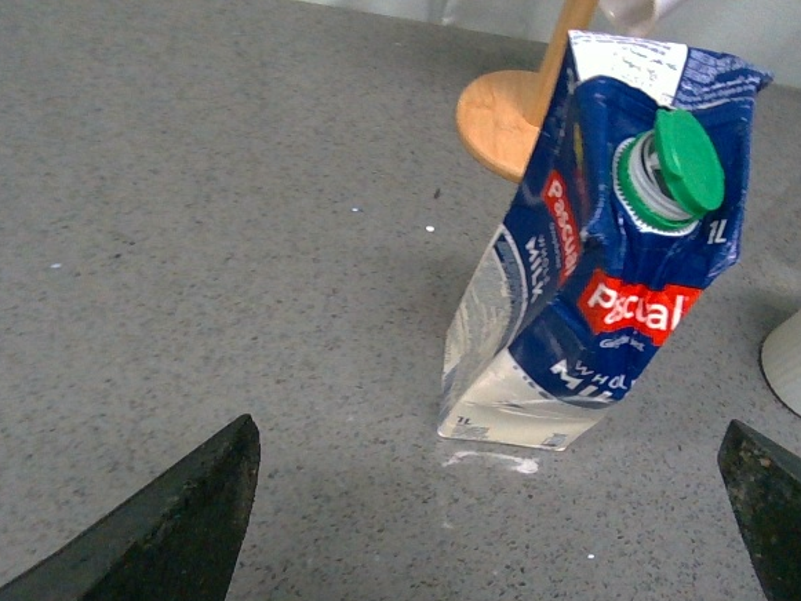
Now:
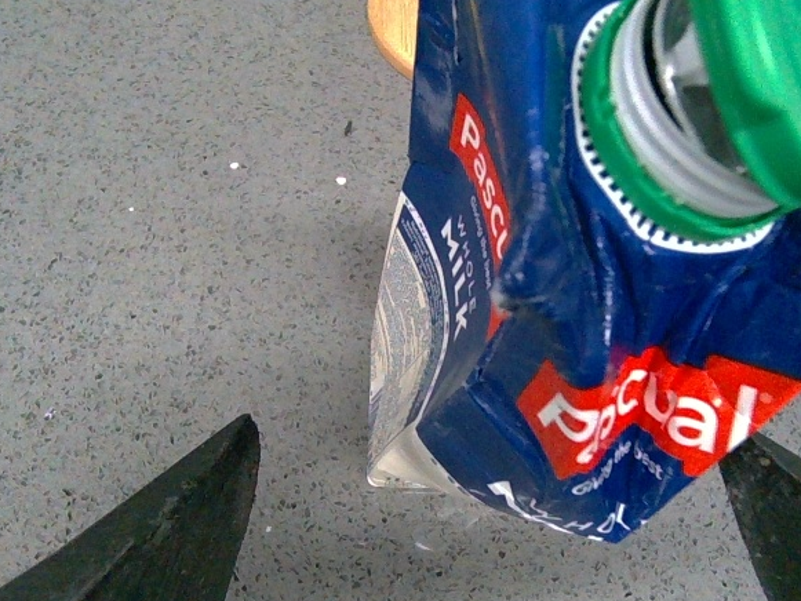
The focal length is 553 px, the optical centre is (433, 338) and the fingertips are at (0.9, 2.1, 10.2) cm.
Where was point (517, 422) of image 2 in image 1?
[575, 316]
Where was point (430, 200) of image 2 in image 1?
[521, 228]
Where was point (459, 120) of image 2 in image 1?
[550, 183]
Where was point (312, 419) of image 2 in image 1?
[400, 386]
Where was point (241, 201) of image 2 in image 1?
[359, 234]
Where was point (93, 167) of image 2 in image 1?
[257, 199]
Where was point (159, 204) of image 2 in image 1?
[301, 229]
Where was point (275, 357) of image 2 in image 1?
[377, 341]
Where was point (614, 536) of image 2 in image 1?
[617, 393]
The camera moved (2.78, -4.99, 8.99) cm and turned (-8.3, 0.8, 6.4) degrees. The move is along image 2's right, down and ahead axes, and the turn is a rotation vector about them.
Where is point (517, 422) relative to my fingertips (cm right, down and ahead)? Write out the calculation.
Match in image 1: (575, 316)
Lens distortion: small
Corrected for the turn = (575, 316) rotated by (8.3, -0.8, -6.4) degrees = (561, 219)
Shift in y = 219 - 422 = -203 px
Pixels from centre = 219 - 338 = -119 px
Depth = (focal length * move down - pixels from centre * move ahead) / shift = (553 * (-4.99) - (-119) * 8.99) / (-203) = (-2759.47 - (-1069.81)) / (-203) = -1689.66 / (-203) = 8.3 cm
Right of the camera = (x - centre x) * depth / focal length = (517 - 433) * 8.3 / 553 = 1.3 cm
Down from the camera = (y - centre y) * depth / focal length = (422 - 338) * 8.3 / 553 = 1.3 cm
Offset = (right, down, depth) - fingertips = (1.3, 1.3, 8.3) - (0.9, 2.1, 10.2) = (0.4, -0.8, -1.9) cm
Between the fingers? maybe
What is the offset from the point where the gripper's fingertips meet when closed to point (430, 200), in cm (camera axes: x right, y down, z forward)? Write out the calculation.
Match in image 1: (521, 228)
Lens distortion: small
Corrected for the turn = (521, 228) rotated by (8.3, -0.8, -6.4) degrees = (499, 133)
Shift in x = 499 - 430 = 69 px
Pixels from centre = 499 - 433 = 66 px
Depth = (focal length * move right - pixels from centre * move ahead) / shift = (553 * 2.78 - 66 * 8.99) / 69 = (1537.34 - 593.34) / 69 = 944 / 69 = 13.7 cm
Right of the camera = (x - centre x) * depth / focal length = (430 - 433) * 13.7 / 553 = -0.1 cm
Down from the camera = (y - centre y) * depth / focal length = (200 - 338) * 13.7 / 553 = -3.4 cm
Offset = (right, down, depth) - fingertips = (-0.1, -3.4, 13.7) - (0.9, 2.1, 10.2) = (-1.0, -5.5, 3.5) cm
Between the fingers? no
